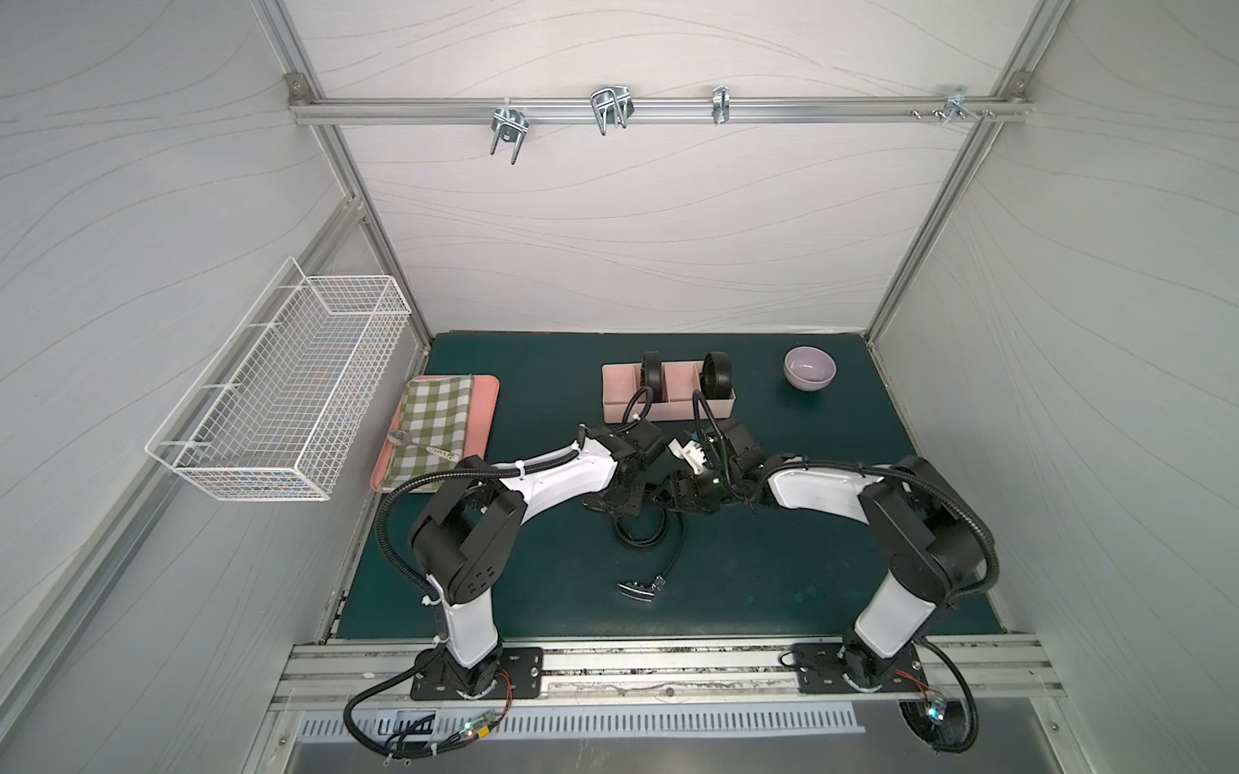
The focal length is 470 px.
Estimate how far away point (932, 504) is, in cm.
53.0
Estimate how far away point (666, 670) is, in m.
0.765
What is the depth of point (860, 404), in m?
1.118
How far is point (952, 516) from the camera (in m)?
0.498
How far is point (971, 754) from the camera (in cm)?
69.2
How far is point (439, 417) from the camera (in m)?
1.064
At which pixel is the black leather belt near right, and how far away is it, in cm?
(650, 375), 98.5 cm
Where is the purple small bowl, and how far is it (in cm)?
(806, 368), 113.8 cm
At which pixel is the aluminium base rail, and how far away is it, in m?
(335, 673), 0.761 m
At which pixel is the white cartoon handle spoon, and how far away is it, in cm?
(399, 437), 100.1 cm
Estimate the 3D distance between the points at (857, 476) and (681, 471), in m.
0.317
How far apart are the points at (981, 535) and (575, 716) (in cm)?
61.6
